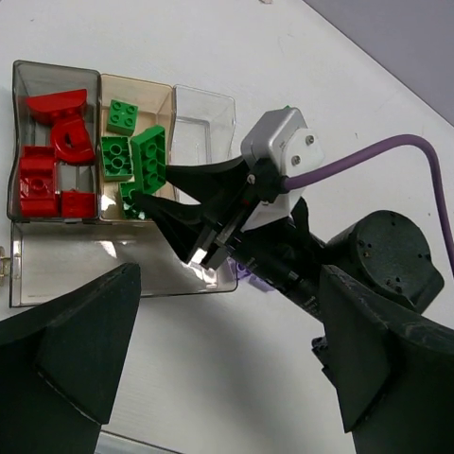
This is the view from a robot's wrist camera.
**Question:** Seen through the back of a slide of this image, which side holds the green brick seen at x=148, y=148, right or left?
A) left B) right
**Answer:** B) right

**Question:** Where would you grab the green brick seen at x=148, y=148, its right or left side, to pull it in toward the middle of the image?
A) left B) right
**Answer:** B) right

